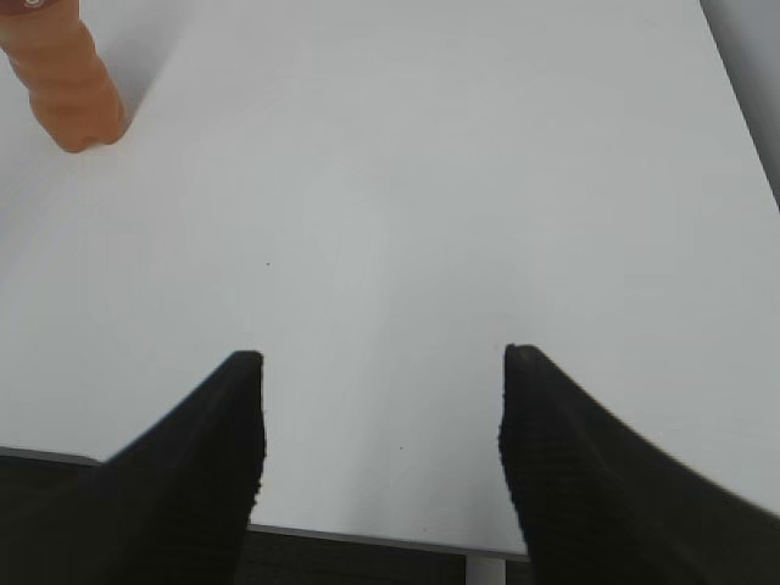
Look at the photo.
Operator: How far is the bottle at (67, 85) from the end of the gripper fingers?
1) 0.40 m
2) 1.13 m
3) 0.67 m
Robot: 1
